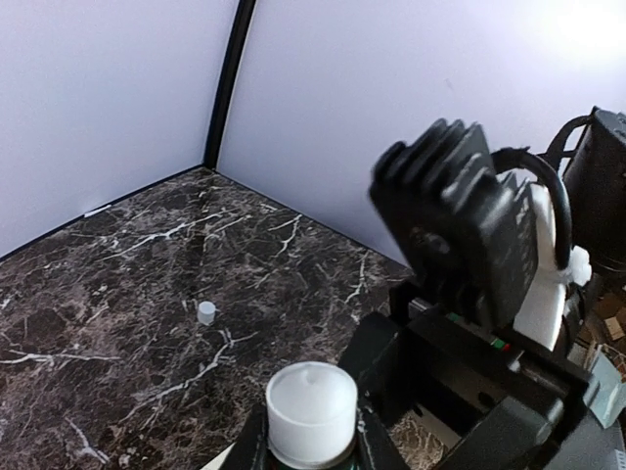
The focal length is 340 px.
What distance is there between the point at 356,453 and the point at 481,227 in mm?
60

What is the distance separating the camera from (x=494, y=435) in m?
0.068

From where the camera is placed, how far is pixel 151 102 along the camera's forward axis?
608 mm

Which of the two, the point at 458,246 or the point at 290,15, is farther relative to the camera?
the point at 290,15

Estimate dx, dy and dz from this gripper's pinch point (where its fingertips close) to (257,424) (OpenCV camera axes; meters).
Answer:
(-0.015, -0.005, -0.014)

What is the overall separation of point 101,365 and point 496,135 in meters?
0.776

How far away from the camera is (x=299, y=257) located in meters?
0.640

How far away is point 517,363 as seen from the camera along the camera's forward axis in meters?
0.097

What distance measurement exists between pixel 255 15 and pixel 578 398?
34.45 inches

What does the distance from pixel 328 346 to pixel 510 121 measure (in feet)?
1.812

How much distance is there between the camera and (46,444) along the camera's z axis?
23.2cm

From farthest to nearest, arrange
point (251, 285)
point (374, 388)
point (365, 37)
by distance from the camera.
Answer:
point (365, 37) > point (251, 285) > point (374, 388)

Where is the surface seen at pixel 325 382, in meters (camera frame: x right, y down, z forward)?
(0.005, 0.033, 0.072)

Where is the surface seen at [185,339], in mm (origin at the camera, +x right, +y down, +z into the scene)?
(-159, 136, 414)

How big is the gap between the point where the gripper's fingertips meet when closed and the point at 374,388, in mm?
40

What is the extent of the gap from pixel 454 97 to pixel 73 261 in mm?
759

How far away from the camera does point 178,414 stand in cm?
32.5

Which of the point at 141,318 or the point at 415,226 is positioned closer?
the point at 415,226

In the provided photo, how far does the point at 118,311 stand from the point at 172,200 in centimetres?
31.7

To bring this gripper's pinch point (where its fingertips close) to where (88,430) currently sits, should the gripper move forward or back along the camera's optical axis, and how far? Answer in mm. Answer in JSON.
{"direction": "forward", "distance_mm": 175}

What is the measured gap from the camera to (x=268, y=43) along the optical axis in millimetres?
708

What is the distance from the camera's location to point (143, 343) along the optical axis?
386 millimetres

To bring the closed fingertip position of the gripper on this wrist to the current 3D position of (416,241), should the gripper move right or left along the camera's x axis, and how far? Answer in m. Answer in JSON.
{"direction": "right", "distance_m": 0.028}

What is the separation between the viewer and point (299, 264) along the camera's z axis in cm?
62.2

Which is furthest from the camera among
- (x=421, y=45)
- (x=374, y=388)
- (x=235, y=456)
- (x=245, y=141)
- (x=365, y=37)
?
(x=245, y=141)

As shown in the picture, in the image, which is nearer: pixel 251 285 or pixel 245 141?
pixel 251 285

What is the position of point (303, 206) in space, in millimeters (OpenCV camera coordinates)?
(-3, -77, 849)
